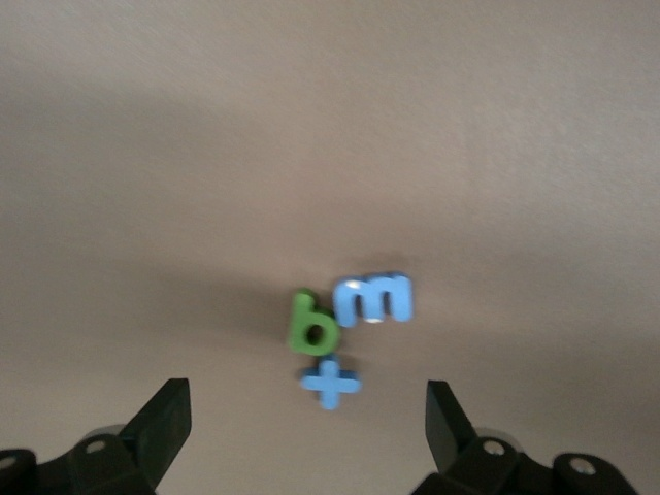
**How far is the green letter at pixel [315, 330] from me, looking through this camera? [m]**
About 0.205 metres.

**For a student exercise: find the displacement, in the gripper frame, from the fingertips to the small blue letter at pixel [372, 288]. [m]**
0.029 metres right, 0.042 metres up and 0.031 metres forward.

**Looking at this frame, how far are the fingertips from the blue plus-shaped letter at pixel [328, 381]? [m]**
About 0.043 metres.

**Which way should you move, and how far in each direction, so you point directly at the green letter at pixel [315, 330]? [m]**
0.001 metres right and 0.018 metres up.

